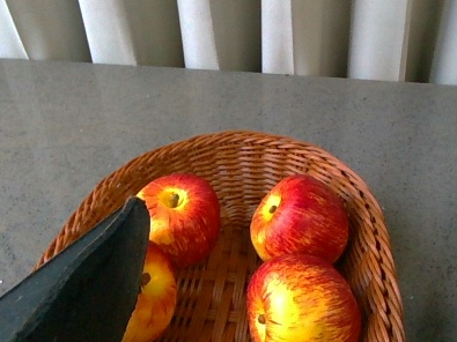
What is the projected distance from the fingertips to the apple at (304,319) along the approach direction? 92 mm ahead.
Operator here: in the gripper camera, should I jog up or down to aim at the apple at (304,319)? Nudge it down.
